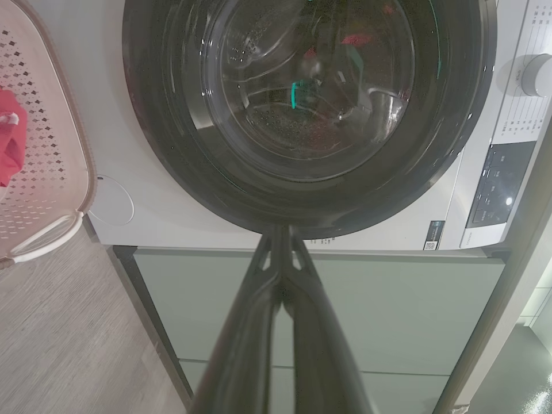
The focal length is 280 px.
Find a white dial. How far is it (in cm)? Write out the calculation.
Position in the image: (543, 75)
Endpoints: (541, 97), (547, 54)
Size in pixels = √((547 - 541)² + (97 - 54)²) = 43 px
True size ≈ 5.5 cm
Distance from the camera = focal length × true size / size in pixels = 280 × 5.5 / 43 = 35.8 cm
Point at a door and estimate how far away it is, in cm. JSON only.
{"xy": [439, 144], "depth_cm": 40.8}
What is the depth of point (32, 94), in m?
0.393
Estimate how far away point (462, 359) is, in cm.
71.9
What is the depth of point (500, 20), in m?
0.358
